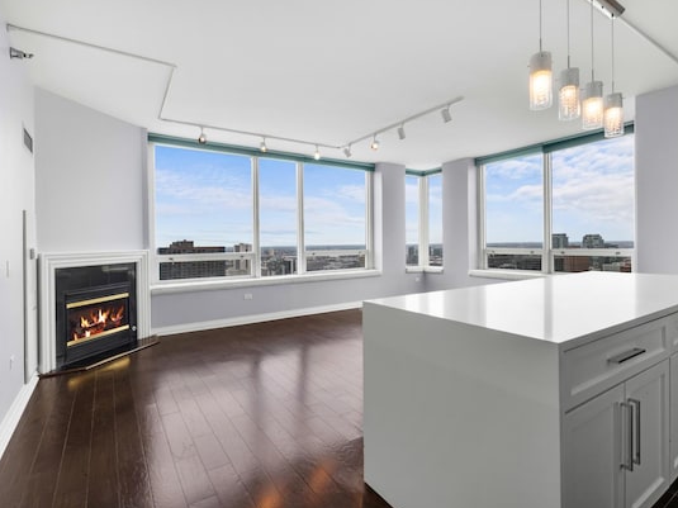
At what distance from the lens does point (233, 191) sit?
5.77m

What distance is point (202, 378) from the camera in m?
3.38

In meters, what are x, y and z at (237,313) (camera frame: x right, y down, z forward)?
(-1.50, 0.90, 5.58)

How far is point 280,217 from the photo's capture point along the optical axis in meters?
6.18

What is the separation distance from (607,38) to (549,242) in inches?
139

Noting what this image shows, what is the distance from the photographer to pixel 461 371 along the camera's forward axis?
1260mm

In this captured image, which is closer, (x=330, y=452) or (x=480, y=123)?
(x=330, y=452)

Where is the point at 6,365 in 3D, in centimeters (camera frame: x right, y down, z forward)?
(-222, 75, 261)

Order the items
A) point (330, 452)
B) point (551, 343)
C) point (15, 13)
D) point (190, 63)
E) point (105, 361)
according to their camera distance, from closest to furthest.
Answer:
point (551, 343) → point (330, 452) → point (15, 13) → point (190, 63) → point (105, 361)

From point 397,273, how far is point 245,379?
4362 millimetres

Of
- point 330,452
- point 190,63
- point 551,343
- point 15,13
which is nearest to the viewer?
point 551,343

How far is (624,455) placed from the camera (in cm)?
119

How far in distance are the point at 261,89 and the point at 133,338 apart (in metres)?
3.35

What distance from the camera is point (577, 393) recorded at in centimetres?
102

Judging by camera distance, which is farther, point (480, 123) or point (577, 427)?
point (480, 123)

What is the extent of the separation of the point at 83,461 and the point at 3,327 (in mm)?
1093

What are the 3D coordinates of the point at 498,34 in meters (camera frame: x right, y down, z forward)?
(1.16, -1.58, 2.54)

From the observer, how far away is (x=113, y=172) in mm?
4467

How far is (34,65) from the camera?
3246 millimetres

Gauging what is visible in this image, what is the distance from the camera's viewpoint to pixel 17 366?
2.90 meters

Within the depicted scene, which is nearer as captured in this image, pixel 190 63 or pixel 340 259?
pixel 190 63

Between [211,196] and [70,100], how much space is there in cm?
197

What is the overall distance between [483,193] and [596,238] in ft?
6.92
